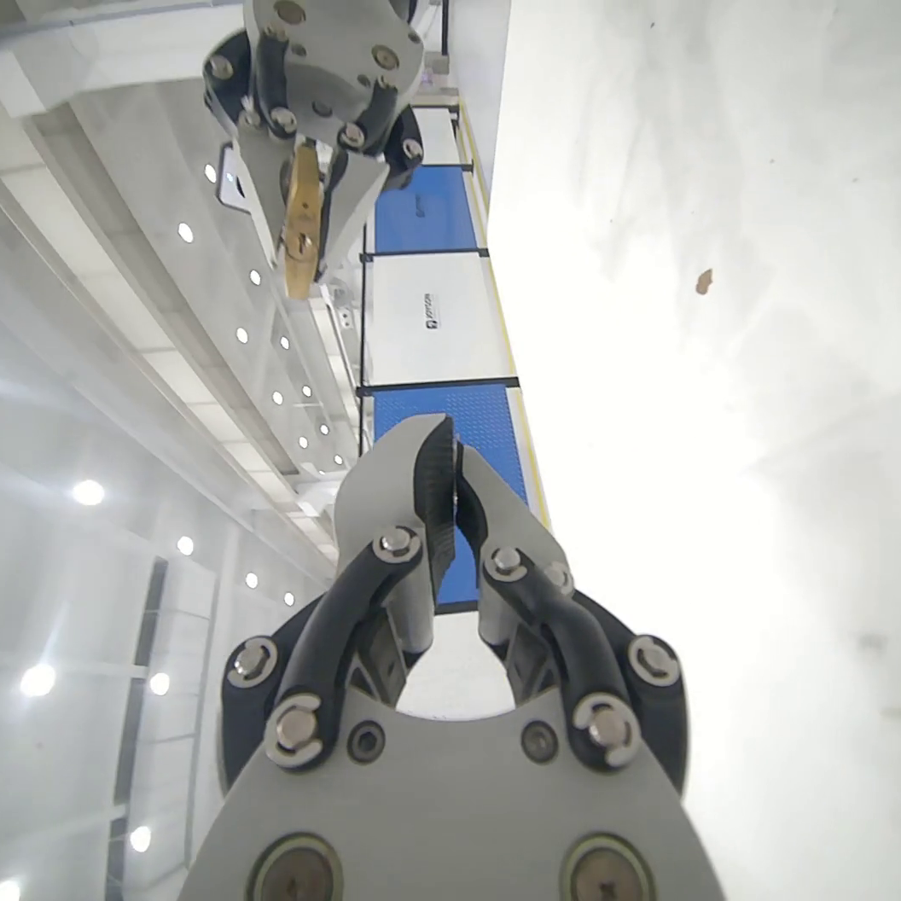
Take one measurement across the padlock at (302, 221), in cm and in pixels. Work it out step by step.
Physical span ≈ 5.2 cm
Edges: (297, 298), (308, 144)
Apparent span = sqrt((308 - 297)^2 + (298 - 144)^2) = 154 px
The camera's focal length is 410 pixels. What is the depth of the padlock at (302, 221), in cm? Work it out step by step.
Distance from the camera = focal length * physical span / apparent span = 410 * 5.2 / 154 = 13.8 cm
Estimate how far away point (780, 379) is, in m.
0.170
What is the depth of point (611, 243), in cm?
31.0
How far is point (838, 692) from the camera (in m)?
0.144
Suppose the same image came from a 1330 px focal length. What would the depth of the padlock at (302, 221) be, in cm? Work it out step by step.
Distance from the camera = focal length * physical span / apparent span = 1330 * 5.2 / 154 = 44.9 cm
